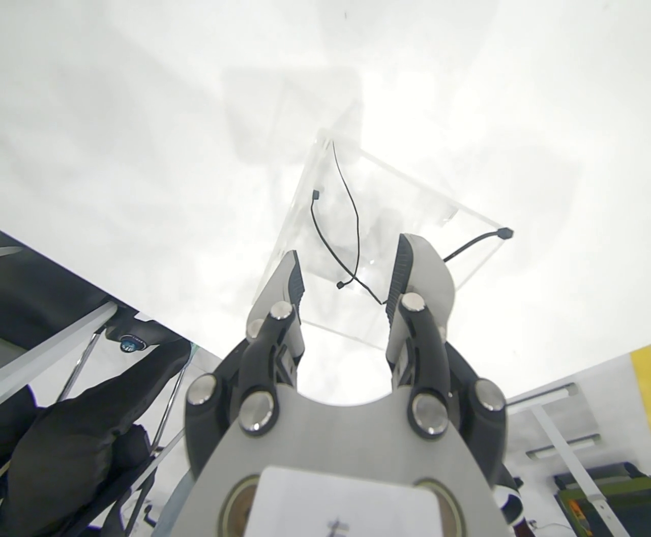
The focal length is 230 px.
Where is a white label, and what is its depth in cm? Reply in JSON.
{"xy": [295, 502], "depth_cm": 4.5}
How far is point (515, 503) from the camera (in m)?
1.406
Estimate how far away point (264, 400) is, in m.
0.058
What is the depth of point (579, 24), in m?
0.100
